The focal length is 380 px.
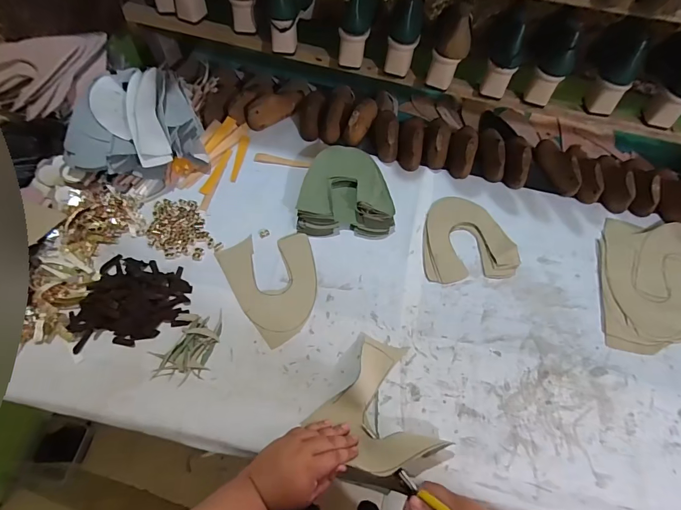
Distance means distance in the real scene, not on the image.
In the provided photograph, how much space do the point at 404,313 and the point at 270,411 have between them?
0.839 feet

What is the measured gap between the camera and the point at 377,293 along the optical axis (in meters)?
0.64

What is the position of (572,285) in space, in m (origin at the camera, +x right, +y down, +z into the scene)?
(0.409, 0.053, 0.666)

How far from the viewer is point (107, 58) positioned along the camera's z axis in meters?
0.74

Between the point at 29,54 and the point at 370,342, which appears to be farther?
the point at 29,54

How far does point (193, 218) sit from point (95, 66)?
343 mm

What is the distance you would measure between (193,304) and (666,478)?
0.73m

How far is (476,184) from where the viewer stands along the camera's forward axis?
2.519 ft

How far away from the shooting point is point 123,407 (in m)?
0.53

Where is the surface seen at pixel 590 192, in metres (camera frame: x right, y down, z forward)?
(0.485, -0.121, 0.732)

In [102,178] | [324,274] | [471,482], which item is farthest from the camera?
[102,178]

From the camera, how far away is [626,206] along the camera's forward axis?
2.364ft

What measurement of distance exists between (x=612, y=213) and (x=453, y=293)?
0.39 meters

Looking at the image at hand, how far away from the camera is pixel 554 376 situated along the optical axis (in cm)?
58.2

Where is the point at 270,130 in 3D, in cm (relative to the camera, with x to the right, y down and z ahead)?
(-14.9, -26.6, 80.8)

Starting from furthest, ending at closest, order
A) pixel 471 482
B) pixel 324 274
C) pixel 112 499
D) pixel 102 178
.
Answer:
pixel 112 499 > pixel 102 178 > pixel 324 274 > pixel 471 482

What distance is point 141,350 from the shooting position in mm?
571

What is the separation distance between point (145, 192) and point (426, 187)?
0.54m

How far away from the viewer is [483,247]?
2.253 ft

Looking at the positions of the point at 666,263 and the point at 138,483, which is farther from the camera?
the point at 138,483

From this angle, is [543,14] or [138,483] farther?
[138,483]

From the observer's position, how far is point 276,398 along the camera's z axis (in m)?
0.55

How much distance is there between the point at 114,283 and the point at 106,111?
31.7cm
